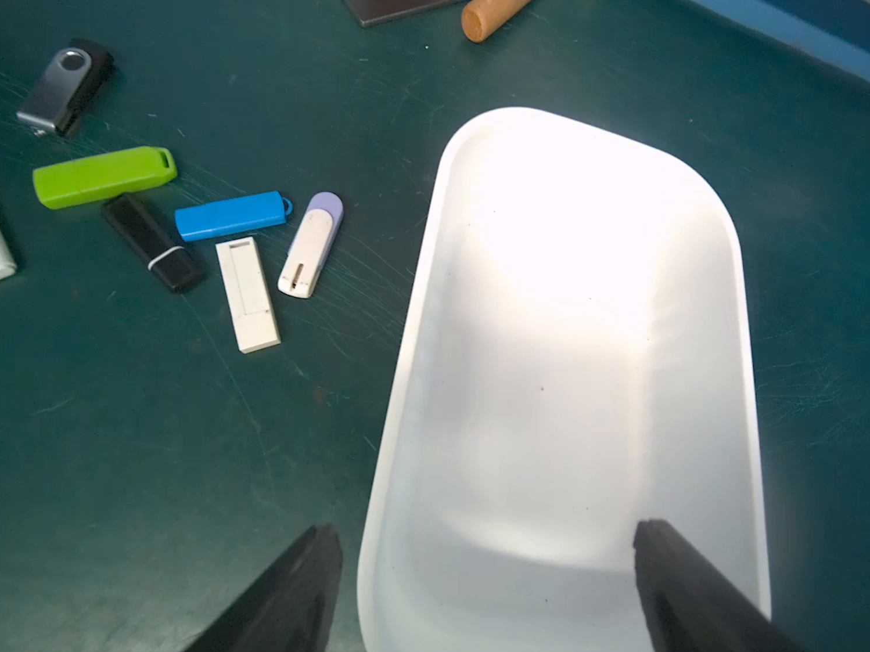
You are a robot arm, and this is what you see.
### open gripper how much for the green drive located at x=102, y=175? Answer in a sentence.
The span of the green drive located at x=102, y=175 from edge to edge is 2.2 cm.

